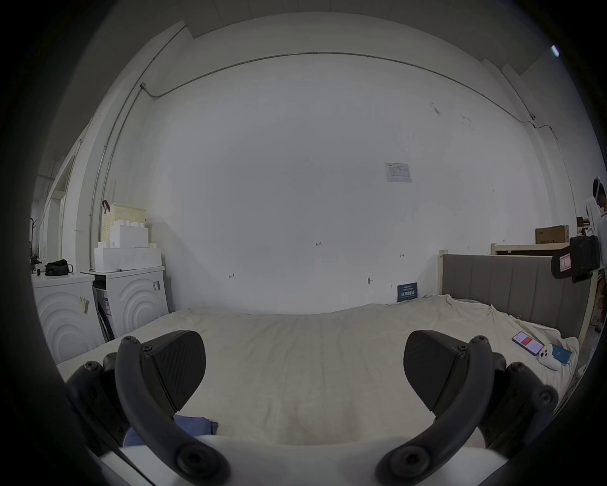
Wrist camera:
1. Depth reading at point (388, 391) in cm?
35.7 cm
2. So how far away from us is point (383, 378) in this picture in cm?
41.8 cm
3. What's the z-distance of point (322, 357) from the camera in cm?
59.2 cm
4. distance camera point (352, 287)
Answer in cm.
118.5 cm
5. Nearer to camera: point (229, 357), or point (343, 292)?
point (229, 357)
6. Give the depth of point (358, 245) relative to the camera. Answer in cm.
119.7 cm
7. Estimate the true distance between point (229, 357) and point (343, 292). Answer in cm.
83.7 cm
